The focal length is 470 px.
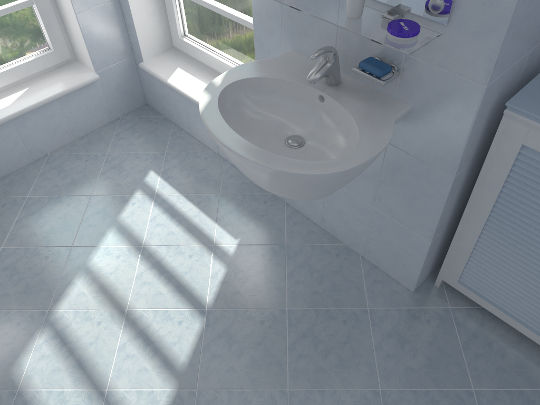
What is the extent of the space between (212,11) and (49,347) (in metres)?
1.68

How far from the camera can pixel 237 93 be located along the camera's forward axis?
1610mm

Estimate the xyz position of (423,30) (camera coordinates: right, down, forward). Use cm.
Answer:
(40, -45, 123)

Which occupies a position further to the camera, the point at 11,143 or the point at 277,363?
the point at 11,143

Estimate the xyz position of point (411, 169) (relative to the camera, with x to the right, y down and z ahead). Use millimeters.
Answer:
(480, -114, 1590)

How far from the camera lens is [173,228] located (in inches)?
88.3

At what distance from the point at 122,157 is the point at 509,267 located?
1.99 m

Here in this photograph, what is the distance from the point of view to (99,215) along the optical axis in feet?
7.60

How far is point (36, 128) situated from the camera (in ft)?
8.28

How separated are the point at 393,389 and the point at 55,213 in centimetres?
176

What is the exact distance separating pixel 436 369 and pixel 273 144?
3.38ft

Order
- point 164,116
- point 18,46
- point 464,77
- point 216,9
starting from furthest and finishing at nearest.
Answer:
1. point 164,116
2. point 18,46
3. point 216,9
4. point 464,77

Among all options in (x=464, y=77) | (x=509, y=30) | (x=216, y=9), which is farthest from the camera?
(x=216, y=9)

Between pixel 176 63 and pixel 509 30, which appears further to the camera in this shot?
pixel 176 63

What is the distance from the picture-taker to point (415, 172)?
1.58 m

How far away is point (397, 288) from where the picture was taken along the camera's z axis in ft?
6.49

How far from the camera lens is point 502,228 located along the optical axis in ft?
5.16

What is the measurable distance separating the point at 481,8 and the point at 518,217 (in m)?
0.69

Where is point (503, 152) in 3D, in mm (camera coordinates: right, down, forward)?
(704, -150, 1409)

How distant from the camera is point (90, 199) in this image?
240 centimetres

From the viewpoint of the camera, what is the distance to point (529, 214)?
1.47 metres

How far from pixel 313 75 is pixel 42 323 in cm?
147

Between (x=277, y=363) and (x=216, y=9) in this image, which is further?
(x=216, y=9)
